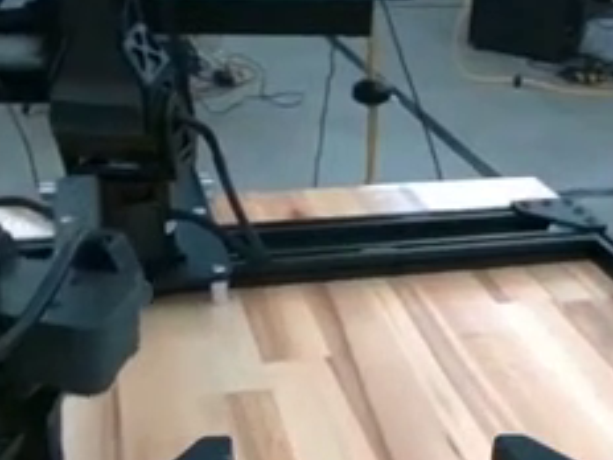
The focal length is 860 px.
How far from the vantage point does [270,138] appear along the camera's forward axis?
3.526m

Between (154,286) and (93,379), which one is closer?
(93,379)

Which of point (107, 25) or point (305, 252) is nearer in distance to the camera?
point (107, 25)

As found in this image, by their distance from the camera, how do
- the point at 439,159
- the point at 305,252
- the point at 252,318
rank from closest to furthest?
the point at 252,318
the point at 305,252
the point at 439,159

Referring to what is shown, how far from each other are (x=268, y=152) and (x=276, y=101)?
677 mm

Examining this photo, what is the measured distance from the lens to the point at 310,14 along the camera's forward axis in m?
1.096

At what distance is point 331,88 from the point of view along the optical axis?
3.938m

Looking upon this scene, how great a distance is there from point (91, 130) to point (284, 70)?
380.8cm

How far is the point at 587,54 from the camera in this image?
4.910m

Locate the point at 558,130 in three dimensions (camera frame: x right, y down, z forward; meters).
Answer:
(1.134, -0.438, 3.909)

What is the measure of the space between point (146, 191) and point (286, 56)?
12.814 feet

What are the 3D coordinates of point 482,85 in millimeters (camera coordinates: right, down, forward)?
(905, -734, 4510)

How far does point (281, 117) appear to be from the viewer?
3.780 meters

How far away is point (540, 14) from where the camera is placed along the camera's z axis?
4.924 metres

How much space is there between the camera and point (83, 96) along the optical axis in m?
0.542

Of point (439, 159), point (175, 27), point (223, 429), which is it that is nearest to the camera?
point (223, 429)

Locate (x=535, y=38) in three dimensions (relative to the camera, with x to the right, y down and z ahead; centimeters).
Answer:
(129.8, -107.9, 498.9)

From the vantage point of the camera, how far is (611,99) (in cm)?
441.5

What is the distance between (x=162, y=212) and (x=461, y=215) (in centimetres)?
28.9

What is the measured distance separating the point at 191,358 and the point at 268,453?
112 millimetres

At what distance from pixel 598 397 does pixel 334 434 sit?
0.600 ft

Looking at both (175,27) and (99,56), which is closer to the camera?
(99,56)

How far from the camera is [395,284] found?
27.15 inches
